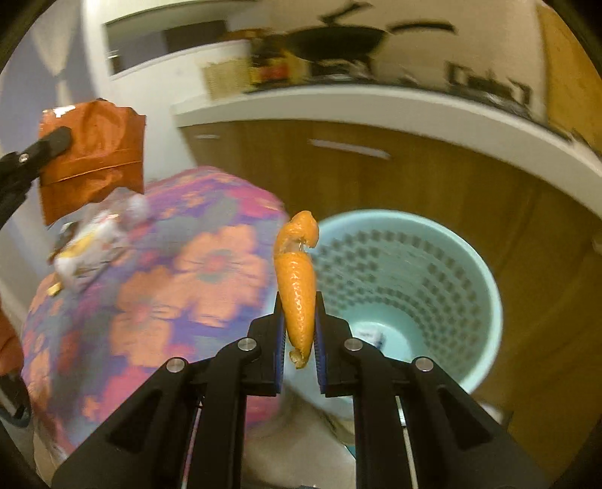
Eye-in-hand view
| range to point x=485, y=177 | 8.9 in |
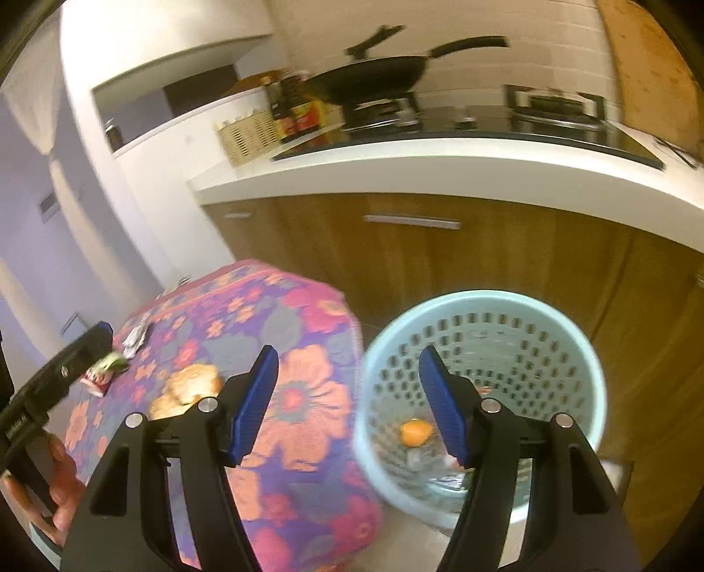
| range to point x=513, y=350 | 12.8 in |
